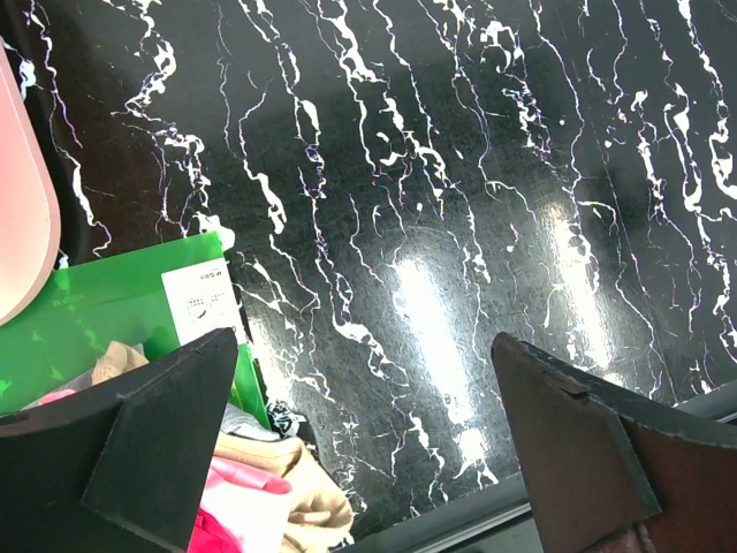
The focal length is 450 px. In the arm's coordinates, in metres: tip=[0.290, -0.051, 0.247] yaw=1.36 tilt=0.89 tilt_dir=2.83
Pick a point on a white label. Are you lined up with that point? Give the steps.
White label: at (200, 296)
Going straight down, the gripper lands at: (333, 307)
Error right in the image ≈ -0.107 m
Error up in the image ≈ 0.008 m
Image right, in the arm's axes = (cos(yaw), sin(yaw)) = (cos(1.36), sin(1.36)) = (0.209, 0.978)
Image up, in the arm's axes = (-sin(yaw), cos(yaw)) = (-0.978, 0.209)
Move = error right × image right + error up × image up = -0.107 × (0.209, 0.978) + 0.008 × (-0.978, 0.209) = (-0.030, -0.103) m
New position = tip + move = (0.290, -0.051) + (-0.030, -0.103) = (0.260, -0.154) m
Length of the move = √((-0.030)² + (-0.103)²) = 0.107 m
Lined up (within 0.02 m)? 0.107 ≥ 0.02, so no
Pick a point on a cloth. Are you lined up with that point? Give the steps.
Cloth: at (320, 517)
Going straight down, the gripper lands at: (333, 307)
Error right in the image ≈ -0.010 m
Error up in the image ≈ -0.166 m
Image right, in the arm's axes = (cos(yaw), sin(yaw)) = (cos(1.36), sin(1.36)) = (0.209, 0.978)
Image up, in the arm's axes = (-sin(yaw), cos(yaw)) = (-0.978, 0.209)
Move = error right × image right + error up × image up = -0.010 × (0.209, 0.978) + (-0.166) × (-0.978, 0.209) = (0.160, -0.044) m
New position = tip + move = (0.290, -0.051) + (0.160, -0.044) = (0.450, -0.095) m
Length of the move = √(0.160² + (-0.044)²) = 0.166 m
Lined up (within 0.02 m)? 0.166 ≥ 0.02, so no
